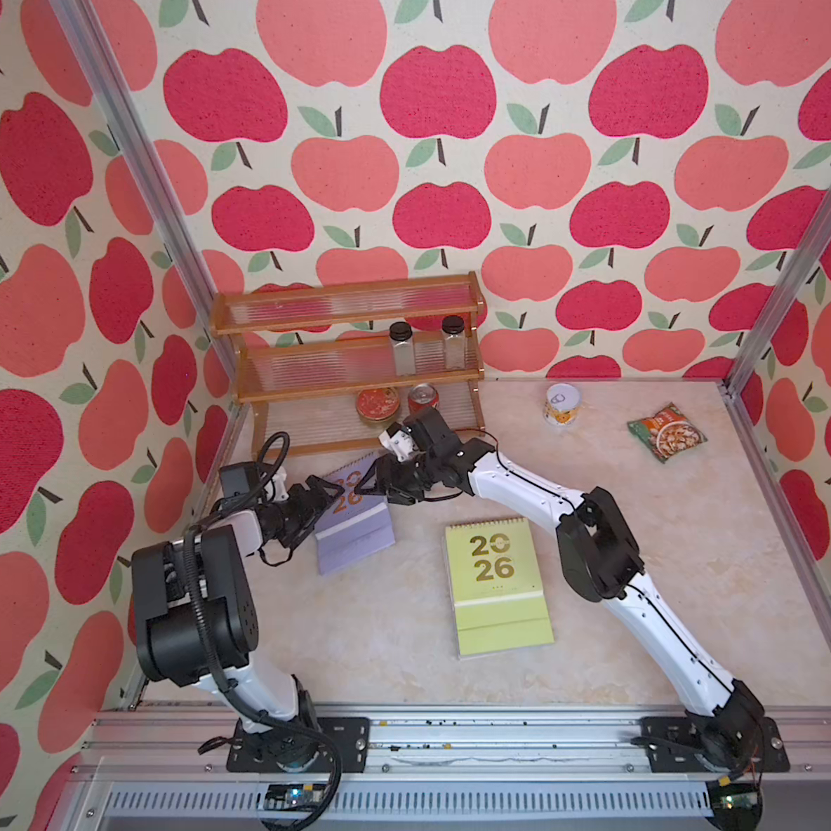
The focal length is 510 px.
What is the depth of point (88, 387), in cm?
75.1
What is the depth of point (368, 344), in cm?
116.9
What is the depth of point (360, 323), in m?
1.146
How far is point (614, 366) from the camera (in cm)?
124.2
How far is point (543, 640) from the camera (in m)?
0.817
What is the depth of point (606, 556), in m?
0.667
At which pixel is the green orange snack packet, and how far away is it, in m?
(665, 434), 1.093 m
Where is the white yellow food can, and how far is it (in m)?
(562, 399), 1.113 m
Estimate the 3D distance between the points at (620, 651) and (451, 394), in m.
0.633
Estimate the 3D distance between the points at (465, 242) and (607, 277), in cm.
30.3
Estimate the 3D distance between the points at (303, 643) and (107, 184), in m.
0.782
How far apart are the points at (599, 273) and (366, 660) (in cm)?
85.1
